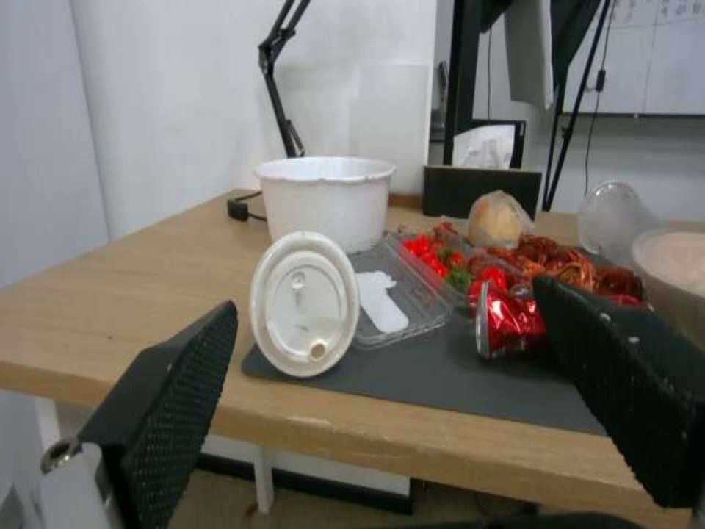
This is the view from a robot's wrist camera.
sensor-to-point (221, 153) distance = 89cm
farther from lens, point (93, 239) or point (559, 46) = Point (559, 46)
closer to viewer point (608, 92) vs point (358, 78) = Point (358, 78)
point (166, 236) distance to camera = 58cm
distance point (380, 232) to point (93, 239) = 83cm
